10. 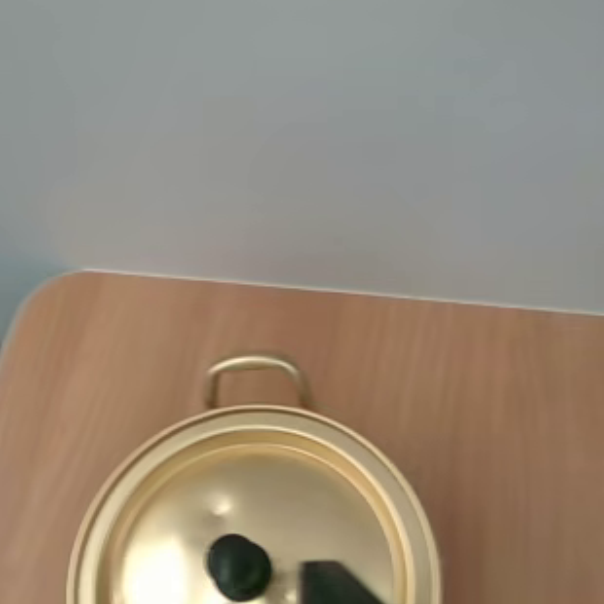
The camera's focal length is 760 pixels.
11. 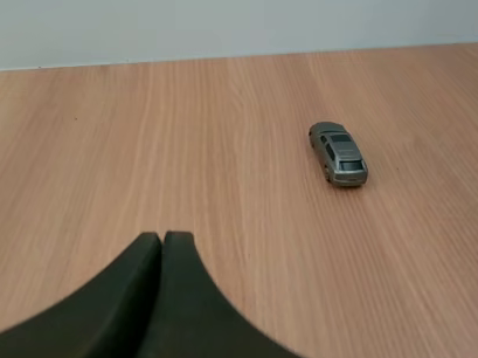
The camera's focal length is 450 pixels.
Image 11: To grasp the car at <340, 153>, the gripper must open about 0.028 meters.
